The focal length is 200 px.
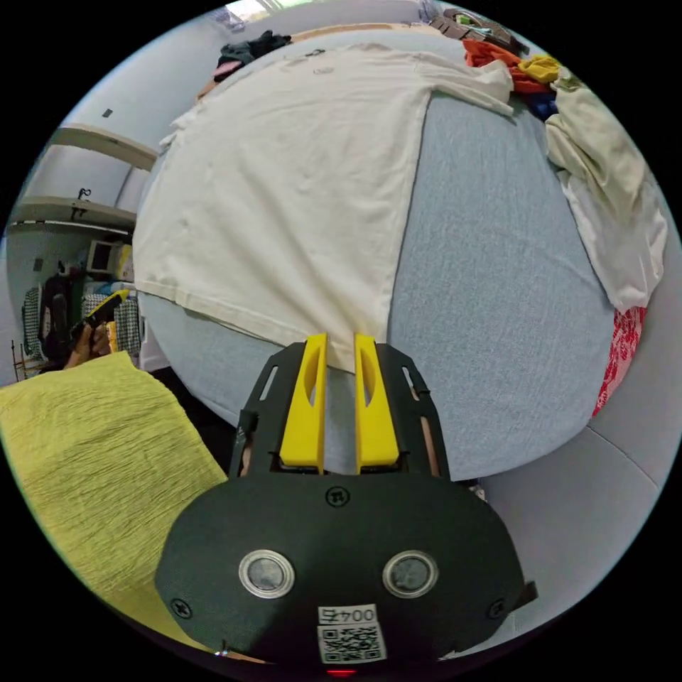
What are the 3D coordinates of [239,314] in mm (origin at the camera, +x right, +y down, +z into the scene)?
(-127, -39, 221)

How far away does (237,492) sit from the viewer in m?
0.043

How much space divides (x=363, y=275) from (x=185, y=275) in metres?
0.266

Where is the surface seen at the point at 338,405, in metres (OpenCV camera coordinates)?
(-0.005, 0.063, 0.209)

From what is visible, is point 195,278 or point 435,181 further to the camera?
point 195,278

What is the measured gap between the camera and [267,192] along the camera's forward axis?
19.5 centimetres

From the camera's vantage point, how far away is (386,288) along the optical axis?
0.600 feet

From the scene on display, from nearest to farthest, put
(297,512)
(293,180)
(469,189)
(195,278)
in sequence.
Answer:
(297,512), (469,189), (293,180), (195,278)

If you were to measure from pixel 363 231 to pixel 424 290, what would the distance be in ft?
0.279

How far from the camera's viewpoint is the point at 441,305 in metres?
0.174

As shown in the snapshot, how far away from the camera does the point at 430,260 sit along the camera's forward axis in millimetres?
171

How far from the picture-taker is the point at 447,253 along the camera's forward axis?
16.6cm

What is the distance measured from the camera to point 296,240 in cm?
19.5

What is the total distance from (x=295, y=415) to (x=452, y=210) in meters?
0.229

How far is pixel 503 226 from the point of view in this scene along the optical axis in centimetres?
14.6

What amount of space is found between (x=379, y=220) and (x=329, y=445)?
0.830 ft

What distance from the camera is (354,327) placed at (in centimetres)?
19.4

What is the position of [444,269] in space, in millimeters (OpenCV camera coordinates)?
(98, -74, 169)

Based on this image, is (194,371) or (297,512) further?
(194,371)

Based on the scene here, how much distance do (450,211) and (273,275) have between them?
20.3cm

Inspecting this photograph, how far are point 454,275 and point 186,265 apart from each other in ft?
1.183

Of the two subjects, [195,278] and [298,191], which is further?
[195,278]

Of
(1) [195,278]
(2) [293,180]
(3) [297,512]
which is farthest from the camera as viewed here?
(1) [195,278]
